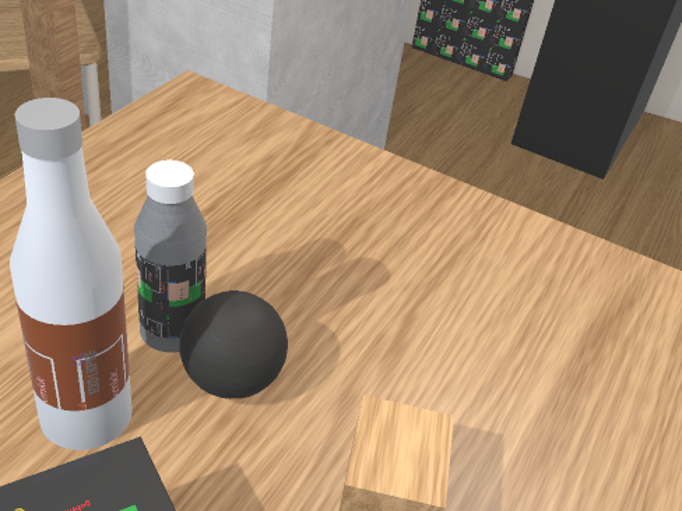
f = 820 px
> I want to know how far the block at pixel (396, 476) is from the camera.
18.5 inches
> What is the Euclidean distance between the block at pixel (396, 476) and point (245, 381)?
4.7 inches
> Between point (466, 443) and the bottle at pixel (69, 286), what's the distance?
11.4 inches
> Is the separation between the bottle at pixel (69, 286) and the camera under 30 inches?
Yes
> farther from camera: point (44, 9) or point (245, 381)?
Point (44, 9)
